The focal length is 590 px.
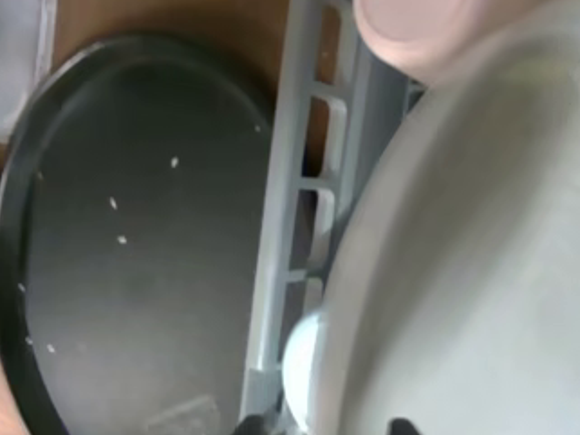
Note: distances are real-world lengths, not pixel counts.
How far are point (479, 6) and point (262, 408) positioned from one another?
178 mm

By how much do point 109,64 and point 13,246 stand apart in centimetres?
19.9

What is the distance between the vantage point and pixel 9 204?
1.726ft

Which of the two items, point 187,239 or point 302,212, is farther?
point 187,239

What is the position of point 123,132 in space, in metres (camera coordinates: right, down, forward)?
(-0.124, -0.063, 0.446)

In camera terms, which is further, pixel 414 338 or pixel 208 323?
pixel 208 323

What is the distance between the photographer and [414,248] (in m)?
0.105

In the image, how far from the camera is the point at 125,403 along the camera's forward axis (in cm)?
45.1

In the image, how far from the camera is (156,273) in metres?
0.426

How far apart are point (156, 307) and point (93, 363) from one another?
0.306 ft

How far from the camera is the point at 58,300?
501 mm

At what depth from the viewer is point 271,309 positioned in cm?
24.2

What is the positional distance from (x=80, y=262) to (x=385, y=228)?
0.424 m

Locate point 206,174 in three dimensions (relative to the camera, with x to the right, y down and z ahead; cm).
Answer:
(-5.5, -2.9, 39.5)

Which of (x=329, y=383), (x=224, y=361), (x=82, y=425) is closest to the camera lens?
(x=329, y=383)

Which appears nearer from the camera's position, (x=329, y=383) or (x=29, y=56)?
(x=329, y=383)

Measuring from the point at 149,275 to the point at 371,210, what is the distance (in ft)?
1.150

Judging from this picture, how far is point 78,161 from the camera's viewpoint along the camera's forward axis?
48.0 centimetres

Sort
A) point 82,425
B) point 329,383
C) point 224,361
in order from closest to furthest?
point 329,383 < point 224,361 < point 82,425

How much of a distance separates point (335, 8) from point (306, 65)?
1.90 inches

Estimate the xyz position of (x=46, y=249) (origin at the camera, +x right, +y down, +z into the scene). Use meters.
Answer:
(-0.208, 0.028, 0.510)

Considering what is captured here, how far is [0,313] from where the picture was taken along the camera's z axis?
0.532 meters

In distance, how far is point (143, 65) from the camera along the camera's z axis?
0.431m
